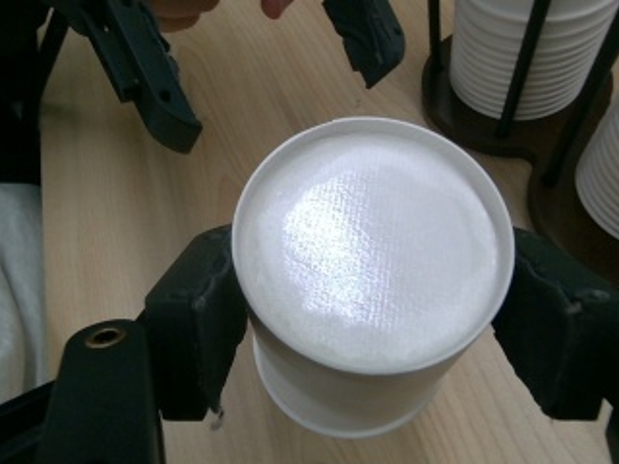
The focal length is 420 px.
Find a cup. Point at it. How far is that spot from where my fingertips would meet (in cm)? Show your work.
Where the fingertips would meet: at (363, 256), depth ≈ 11.2 cm
Cup: at (370, 252), depth ≈ 8.3 cm
Forward = object depth − fingertip depth = 8.3 − 11.2 = -2.9 cm
Right of the fingertips ≈ -0.1 cm
Down from the fingertips ≈ -0.2 cm
Distance = √(forward² + right² + down²) = √((-2.9)² + (-0.1)² + (-0.2)²) = 2.9 cm
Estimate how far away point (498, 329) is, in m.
0.09
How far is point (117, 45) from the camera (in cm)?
12.1
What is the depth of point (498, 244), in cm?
8.3
